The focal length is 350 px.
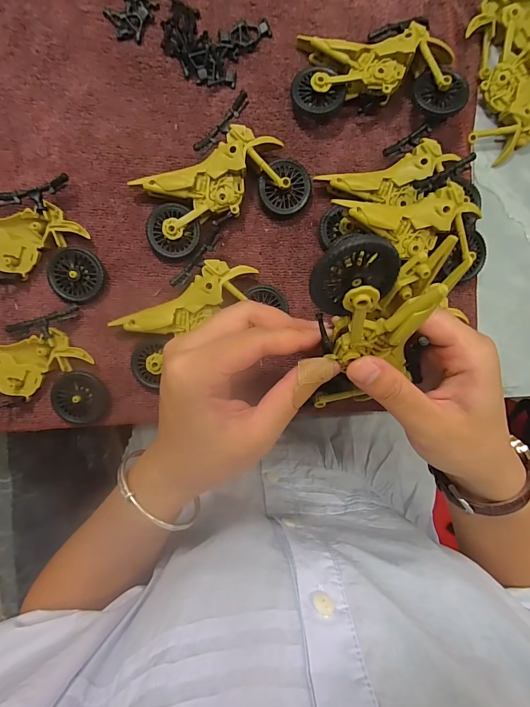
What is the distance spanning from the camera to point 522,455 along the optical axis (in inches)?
8.45

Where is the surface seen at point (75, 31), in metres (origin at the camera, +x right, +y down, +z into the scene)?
(-0.130, -0.221, 0.246)

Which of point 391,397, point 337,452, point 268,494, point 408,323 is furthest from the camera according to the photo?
point 337,452

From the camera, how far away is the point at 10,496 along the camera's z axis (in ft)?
1.186

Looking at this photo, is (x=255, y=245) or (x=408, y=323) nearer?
(x=408, y=323)

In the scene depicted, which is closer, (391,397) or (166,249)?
(391,397)

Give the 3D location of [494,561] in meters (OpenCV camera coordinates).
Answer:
(0.161, 0.146, 0.246)

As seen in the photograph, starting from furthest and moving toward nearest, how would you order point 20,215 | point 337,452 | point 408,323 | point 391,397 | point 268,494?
1. point 337,452
2. point 268,494
3. point 20,215
4. point 391,397
5. point 408,323

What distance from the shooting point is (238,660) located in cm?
15.8

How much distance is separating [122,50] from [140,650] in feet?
1.194

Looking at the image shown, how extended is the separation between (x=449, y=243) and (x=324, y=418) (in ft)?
0.873

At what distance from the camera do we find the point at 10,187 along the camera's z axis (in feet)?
0.809

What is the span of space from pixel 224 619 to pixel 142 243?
238 millimetres

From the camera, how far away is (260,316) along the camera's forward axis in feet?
0.603

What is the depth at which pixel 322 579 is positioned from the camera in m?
0.195

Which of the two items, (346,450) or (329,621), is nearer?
(329,621)

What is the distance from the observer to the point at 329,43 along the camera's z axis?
24.2 cm

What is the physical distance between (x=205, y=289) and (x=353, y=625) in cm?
20.9

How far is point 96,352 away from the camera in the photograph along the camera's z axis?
0.846ft

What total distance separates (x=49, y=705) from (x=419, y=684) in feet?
0.534

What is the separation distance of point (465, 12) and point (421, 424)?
305 millimetres

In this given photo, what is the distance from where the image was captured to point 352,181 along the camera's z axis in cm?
24.7

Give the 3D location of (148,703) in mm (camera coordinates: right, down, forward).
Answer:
(-48, 144, 144)
